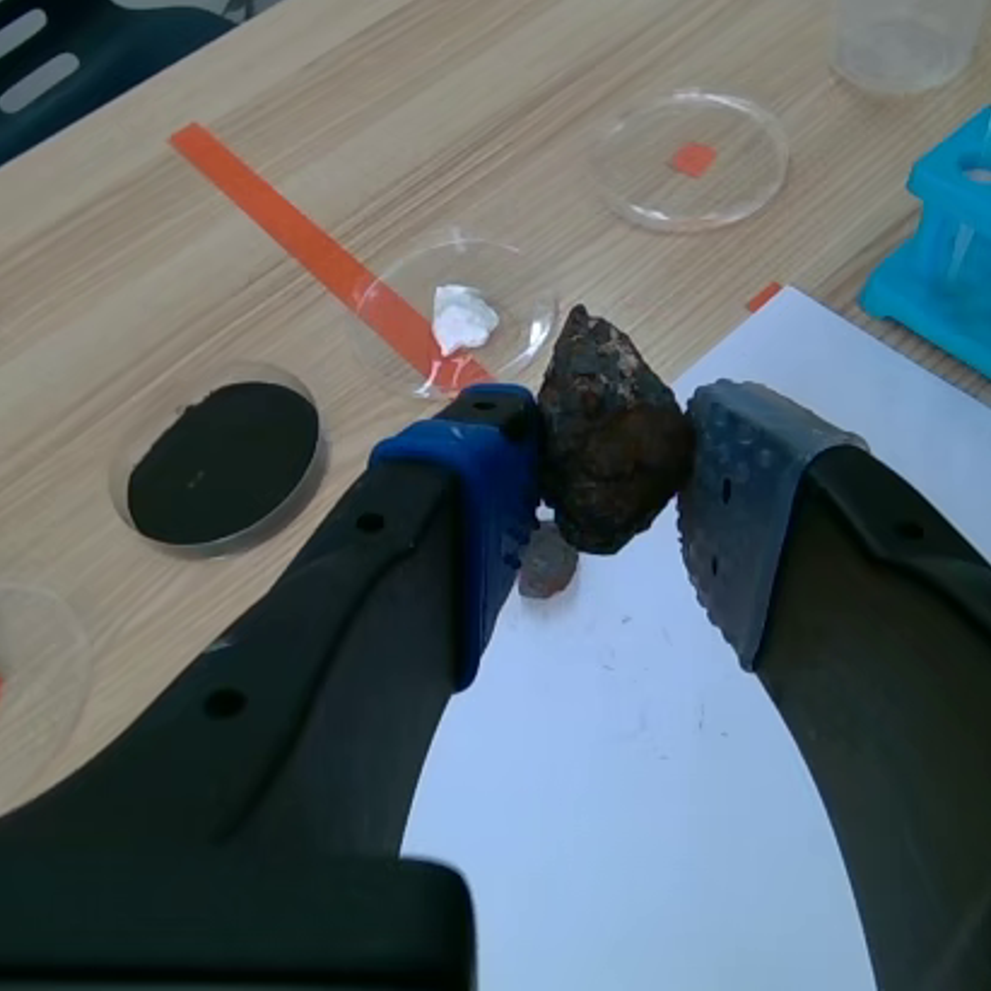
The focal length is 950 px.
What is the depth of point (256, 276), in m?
0.45
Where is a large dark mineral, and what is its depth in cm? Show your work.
Position in the image: (608, 437)
Endpoints: (546, 431), (691, 427)
Span in the image = √((691 − 546)² + (431 − 427)²) = 145 px
Real span ≈ 2.0 cm
Depth = focal length × real span ÷ span in the image = 950 × 2.0 ÷ 145 = 13.1 cm
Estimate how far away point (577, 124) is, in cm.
47.8
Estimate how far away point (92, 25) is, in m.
1.14
